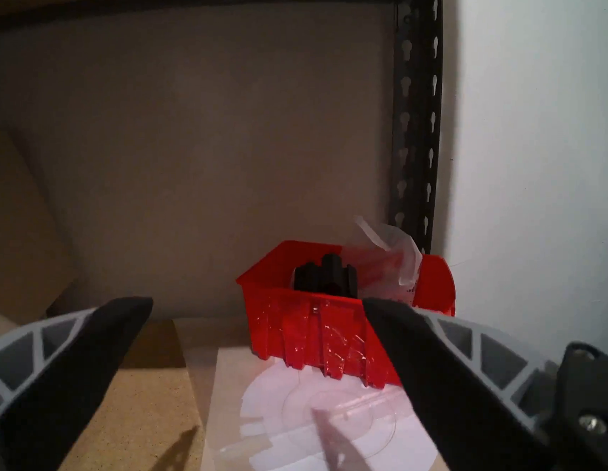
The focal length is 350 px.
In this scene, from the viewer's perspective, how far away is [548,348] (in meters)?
0.564

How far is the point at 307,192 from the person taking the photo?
40.2cm

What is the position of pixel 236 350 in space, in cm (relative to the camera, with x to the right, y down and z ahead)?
(-5.7, 10.2, 30.1)

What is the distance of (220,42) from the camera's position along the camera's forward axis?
1.072 feet

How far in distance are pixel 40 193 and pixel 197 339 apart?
0.839 ft

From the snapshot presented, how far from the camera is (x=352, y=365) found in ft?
0.865

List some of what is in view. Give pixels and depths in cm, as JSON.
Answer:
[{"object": "bin", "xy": [318, 334], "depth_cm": 26.0}]

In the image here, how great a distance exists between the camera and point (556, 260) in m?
0.504

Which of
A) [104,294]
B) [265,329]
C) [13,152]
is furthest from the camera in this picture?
[104,294]

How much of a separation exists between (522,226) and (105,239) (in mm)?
542

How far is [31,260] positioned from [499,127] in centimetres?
53.6

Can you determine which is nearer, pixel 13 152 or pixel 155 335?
pixel 13 152

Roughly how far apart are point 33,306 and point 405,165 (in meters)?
0.401

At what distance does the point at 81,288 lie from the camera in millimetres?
398

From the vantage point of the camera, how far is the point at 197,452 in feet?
0.816

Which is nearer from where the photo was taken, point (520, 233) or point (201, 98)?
point (201, 98)

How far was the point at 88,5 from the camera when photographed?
0.283 metres

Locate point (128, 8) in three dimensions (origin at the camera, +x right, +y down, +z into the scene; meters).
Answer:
(-0.171, -0.226, 0.294)
